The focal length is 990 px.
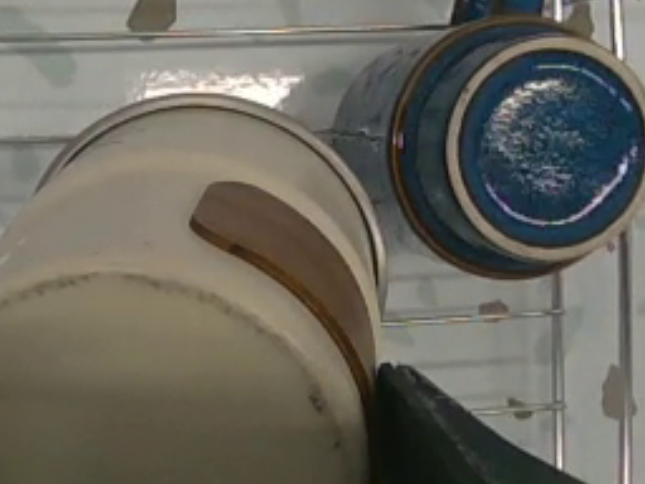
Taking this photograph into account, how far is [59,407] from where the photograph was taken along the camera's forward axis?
0.121m

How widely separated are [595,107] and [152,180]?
0.123 m

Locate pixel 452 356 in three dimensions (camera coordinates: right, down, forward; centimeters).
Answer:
(4.3, 3.8, 34.0)

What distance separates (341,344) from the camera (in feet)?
0.430

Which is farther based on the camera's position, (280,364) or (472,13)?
(472,13)

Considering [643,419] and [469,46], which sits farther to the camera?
[643,419]

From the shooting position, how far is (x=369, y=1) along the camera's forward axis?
1.058ft

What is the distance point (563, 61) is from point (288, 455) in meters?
0.133

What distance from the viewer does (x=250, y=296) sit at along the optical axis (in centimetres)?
12.1

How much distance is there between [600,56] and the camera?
226 mm

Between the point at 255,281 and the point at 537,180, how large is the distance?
0.117m

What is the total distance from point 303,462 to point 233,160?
0.158 feet

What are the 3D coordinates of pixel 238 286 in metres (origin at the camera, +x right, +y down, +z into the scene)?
(-0.011, 0.005, 0.121)

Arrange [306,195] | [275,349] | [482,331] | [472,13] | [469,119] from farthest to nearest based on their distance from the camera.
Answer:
[482,331], [472,13], [469,119], [306,195], [275,349]

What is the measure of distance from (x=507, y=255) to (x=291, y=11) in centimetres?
12.7

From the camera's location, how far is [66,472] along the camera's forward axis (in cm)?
12.3

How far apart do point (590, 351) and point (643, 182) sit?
0.436 feet

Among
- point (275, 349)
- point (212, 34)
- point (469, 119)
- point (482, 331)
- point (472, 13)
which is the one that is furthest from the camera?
point (482, 331)

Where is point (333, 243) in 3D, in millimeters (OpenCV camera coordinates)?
(1, 0, 146)

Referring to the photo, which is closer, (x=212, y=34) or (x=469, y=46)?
(x=469, y=46)

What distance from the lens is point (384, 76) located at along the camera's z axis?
25.9 centimetres

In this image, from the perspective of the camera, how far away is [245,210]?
135 mm

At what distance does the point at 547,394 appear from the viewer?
349mm
